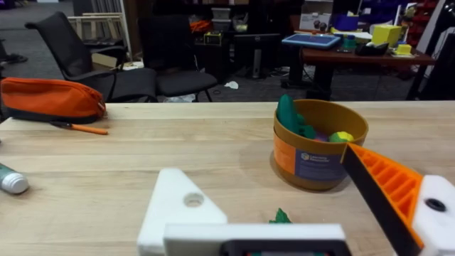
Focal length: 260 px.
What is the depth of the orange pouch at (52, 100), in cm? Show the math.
Actual size ≈ 9.8 cm
Endpoints: (51, 123), (54, 80)
Size in the image = sqrt((54 - 51)^2 + (123 - 80)^2) = 43 px
Depth = focal length * actual size / size in the image = 260 * 9.8 / 43 = 59.3 cm
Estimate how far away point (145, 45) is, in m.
2.076
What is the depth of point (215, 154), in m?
0.485
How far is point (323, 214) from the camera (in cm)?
36.4
